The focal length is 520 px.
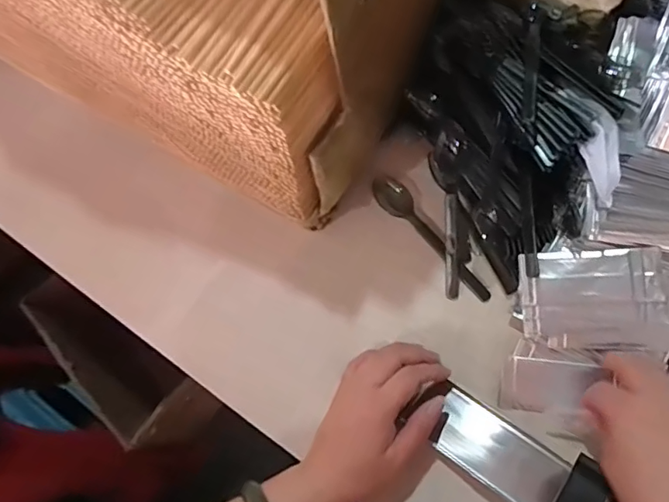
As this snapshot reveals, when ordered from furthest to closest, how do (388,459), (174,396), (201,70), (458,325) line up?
(174,396)
(458,325)
(388,459)
(201,70)

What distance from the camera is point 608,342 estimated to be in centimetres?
43.2

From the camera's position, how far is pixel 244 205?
55.3 cm

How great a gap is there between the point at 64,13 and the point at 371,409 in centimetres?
37.7

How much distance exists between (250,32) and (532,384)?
0.370 m

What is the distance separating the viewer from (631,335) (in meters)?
0.423

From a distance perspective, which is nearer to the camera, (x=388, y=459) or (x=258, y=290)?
(x=388, y=459)

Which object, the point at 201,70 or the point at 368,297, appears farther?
the point at 368,297

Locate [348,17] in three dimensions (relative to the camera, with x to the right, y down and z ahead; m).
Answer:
(0.012, -0.162, 0.363)

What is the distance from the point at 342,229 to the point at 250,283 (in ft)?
0.346

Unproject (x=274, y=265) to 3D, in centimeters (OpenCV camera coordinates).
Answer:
(-5.6, 1.4, 55.0)

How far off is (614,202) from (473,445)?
30.2 centimetres

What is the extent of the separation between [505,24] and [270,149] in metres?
0.251

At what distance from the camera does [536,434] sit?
1.494ft

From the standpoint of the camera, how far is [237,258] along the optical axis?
0.555m

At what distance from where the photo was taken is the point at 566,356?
0.446 meters

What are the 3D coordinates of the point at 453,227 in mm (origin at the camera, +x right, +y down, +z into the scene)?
(118, -23, 497)

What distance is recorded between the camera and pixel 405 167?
550 mm

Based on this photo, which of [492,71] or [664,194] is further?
[492,71]

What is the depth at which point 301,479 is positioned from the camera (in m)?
0.439

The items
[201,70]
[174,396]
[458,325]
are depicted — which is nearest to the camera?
[201,70]

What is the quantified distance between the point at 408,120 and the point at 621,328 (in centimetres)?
29.1

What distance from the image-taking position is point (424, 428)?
1.439 ft
